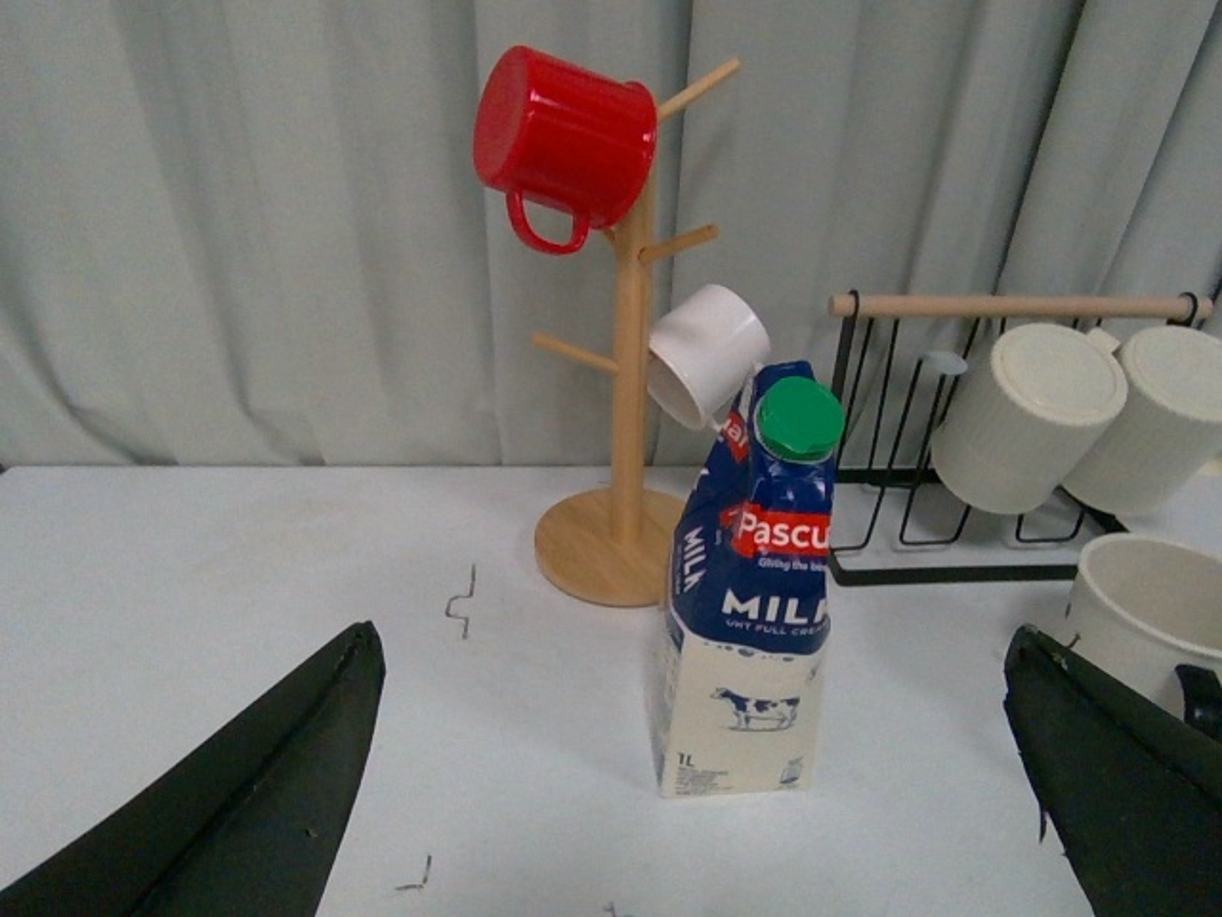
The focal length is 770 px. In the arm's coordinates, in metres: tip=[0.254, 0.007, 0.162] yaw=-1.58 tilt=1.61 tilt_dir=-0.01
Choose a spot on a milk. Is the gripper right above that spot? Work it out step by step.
Milk: pixel (749, 598)
Spot straight below the gripper: below the picture
Offset right in the picture ≈ 0.048 m
Offset up in the picture ≈ 0.152 m
Picture right, in the arm's axes = (cos(yaw), sin(yaw)) = (cos(-1.58), sin(-1.58)) = (-0.009, -1.000)
Picture up, in the arm's axes = (-sin(yaw), cos(yaw)) = (1.000, -0.009)
Move = offset right · picture right + offset up · picture up = 0.048 · (-0.009, -1.000) + 0.152 · (1.000, -0.009) = (0.152, -0.049) m
Goal = tip + move = (0.254, 0.007) + (0.152, -0.049) = (0.406, -0.042) m
Distance to move = √(0.152² + (-0.049)²) = 0.160 m
Lined up (within 0.02 m)? 0.160 ≥ 0.02, so no
